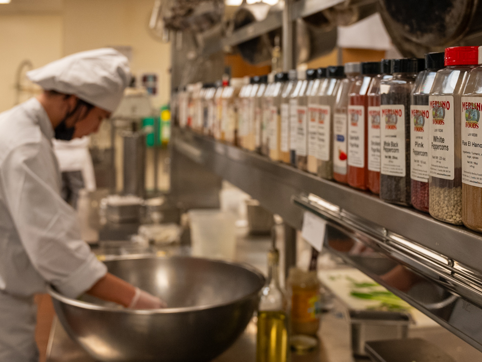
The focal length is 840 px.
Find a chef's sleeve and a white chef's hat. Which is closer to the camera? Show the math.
Chef's sleeve: pixel (46, 221), depth ≈ 213.5 cm
White chef's hat: pixel (87, 77), depth ≈ 240.0 cm
Comparison: 213.5 < 240.0
Closer to the camera: chef's sleeve
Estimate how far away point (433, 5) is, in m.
1.26
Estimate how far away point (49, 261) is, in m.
2.13
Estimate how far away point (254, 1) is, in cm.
290.8
